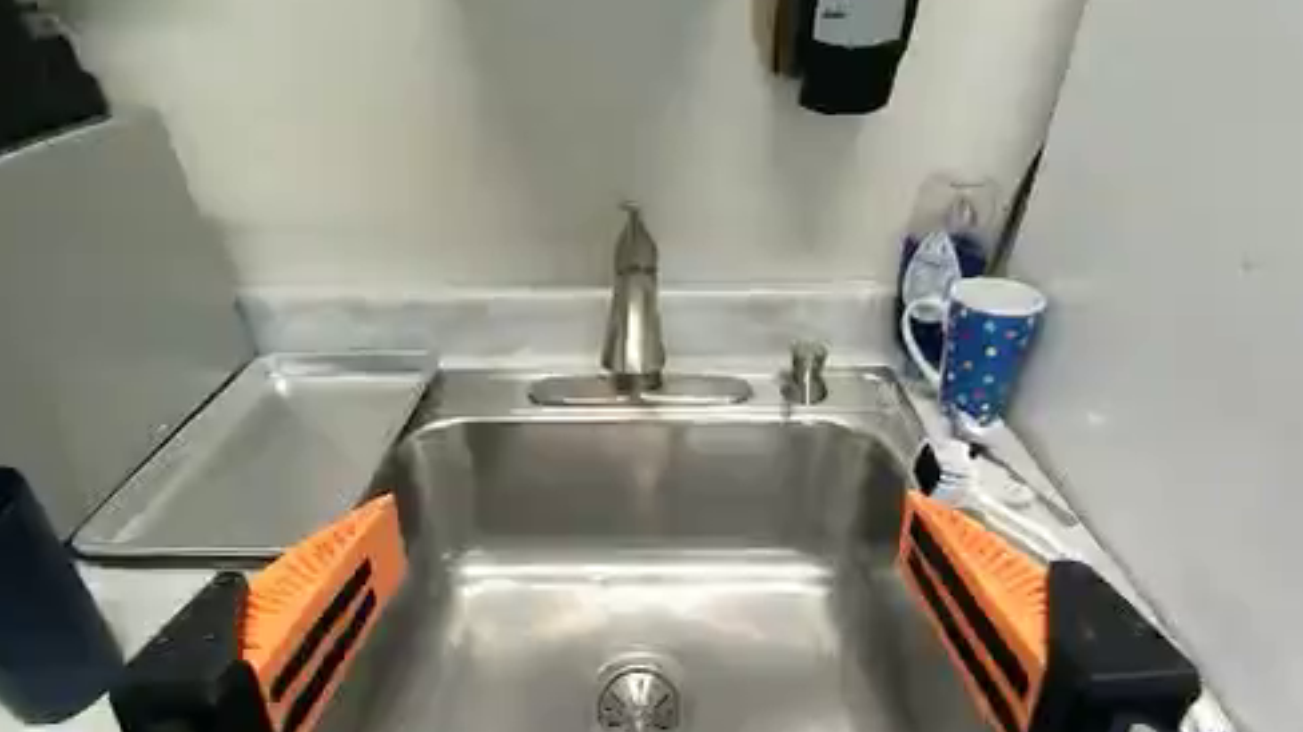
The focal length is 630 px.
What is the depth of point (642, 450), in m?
0.686
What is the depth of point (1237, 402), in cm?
39.9
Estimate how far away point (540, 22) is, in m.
0.611
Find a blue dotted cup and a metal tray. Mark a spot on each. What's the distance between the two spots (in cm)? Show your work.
Blue dotted cup: at (991, 313), depth ~ 58.4 cm
Metal tray: at (287, 447), depth ~ 64.1 cm
Gap in the image plane ~ 70.4 cm
Depth gap = 64.1 - 58.4 = 5.7 cm
Total distance = sqrt(gap in the image plane**2 + depth gap**2) = sqrt(70.4**2 + 5.7**2) = 70.6 cm
